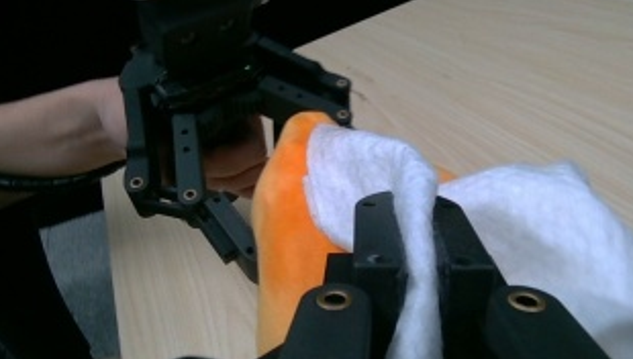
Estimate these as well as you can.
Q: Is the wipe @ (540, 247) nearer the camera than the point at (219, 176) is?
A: yes
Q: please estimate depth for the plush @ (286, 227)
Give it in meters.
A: It's roughly 0.117 m from the lens.
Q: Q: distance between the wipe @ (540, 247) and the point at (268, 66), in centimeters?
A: Looks like 17.2 cm.
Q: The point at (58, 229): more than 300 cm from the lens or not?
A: no
